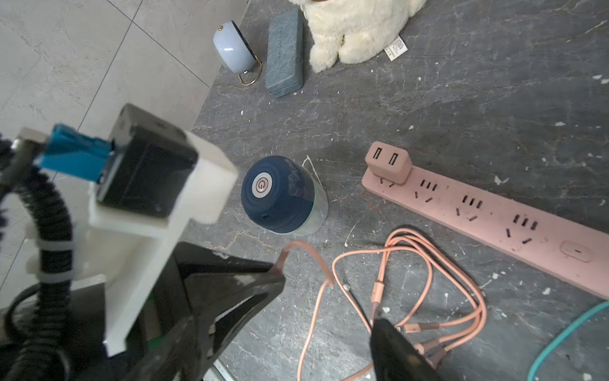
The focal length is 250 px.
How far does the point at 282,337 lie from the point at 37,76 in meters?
0.60

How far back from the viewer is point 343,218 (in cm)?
35.3

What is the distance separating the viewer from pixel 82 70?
1.496 ft

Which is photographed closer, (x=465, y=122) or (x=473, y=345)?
(x=473, y=345)

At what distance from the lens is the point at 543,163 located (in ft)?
0.90

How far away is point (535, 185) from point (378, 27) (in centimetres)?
25.3

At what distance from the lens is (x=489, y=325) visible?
10.15 inches

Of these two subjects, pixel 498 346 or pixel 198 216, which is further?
pixel 498 346

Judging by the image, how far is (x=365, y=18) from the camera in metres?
0.33

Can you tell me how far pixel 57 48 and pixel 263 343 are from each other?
1.987ft

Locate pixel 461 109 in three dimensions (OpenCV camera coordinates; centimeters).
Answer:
(19.6, -9.6, 32.3)

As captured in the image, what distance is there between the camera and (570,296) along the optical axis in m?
0.24

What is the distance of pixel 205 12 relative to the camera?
61.0 cm

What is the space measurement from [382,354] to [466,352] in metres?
0.24

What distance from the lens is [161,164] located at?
3.38 inches

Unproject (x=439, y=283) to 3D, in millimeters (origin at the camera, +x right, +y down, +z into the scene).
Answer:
(149, 96, 284)

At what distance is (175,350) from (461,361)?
295mm

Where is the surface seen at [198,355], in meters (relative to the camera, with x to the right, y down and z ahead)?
(-0.034, 0.048, 0.075)

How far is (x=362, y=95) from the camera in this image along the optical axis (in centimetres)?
39.1

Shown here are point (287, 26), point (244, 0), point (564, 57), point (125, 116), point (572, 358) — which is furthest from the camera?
point (244, 0)

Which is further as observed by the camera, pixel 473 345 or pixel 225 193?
pixel 473 345

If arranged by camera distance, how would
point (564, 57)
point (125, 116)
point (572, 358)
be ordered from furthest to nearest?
point (564, 57)
point (572, 358)
point (125, 116)

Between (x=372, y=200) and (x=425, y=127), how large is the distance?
0.11 m
